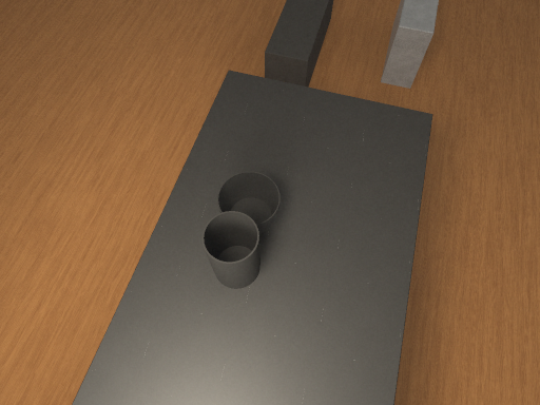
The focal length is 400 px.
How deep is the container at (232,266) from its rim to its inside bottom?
194 mm

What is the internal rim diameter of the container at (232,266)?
117 mm

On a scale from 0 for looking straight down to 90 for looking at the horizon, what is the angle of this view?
28 degrees

